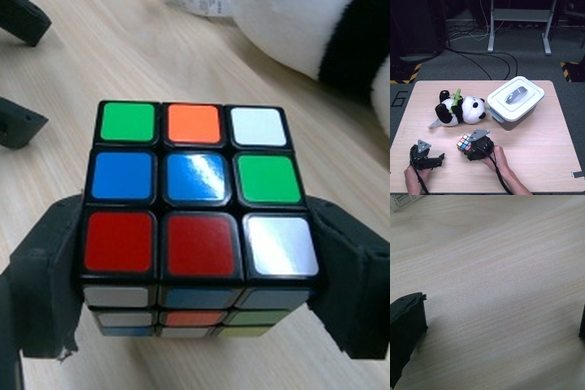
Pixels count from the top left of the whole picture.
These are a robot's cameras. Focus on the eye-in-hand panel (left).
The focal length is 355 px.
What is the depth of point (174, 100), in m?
0.212
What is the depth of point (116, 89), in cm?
21.6
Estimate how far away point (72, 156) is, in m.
0.188
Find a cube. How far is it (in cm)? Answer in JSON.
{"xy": [192, 174], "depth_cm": 8.7}
